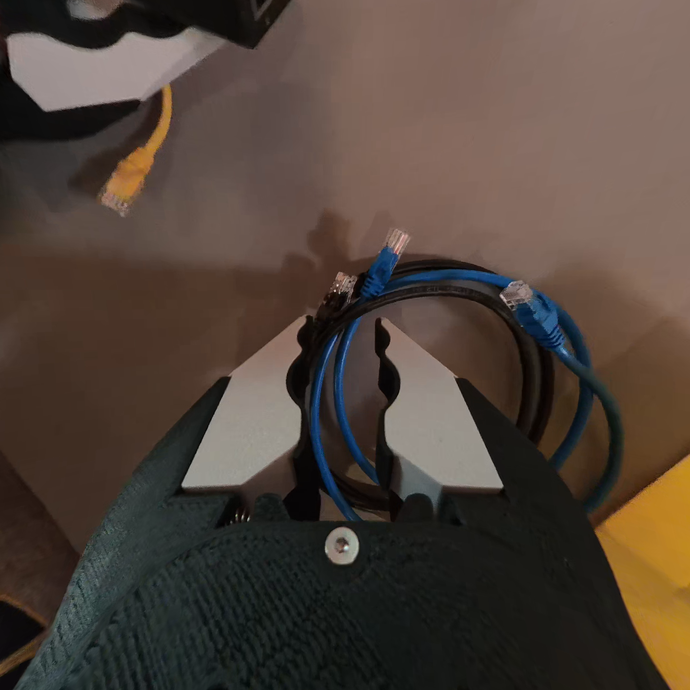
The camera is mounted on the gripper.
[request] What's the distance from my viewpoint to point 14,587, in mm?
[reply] 193
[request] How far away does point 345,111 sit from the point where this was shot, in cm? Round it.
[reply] 18
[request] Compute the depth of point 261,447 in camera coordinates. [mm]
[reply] 72
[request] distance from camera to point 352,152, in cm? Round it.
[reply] 18
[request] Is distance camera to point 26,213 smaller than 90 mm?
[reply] nope
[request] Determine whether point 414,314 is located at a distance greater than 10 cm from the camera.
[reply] yep
